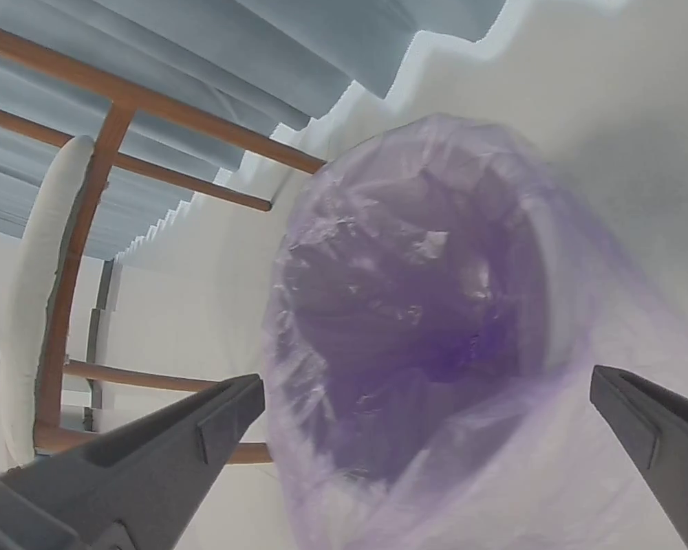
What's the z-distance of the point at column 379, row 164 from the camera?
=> Approximately 9.1 inches.
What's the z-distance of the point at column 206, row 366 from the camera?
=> Approximately 39.9 inches.
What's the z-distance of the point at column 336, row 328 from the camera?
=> Approximately 10.6 inches.
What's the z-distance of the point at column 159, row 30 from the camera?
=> Approximately 18.4 inches.
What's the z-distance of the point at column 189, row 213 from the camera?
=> Approximately 52.9 inches.
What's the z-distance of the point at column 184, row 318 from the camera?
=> Approximately 47.2 inches.
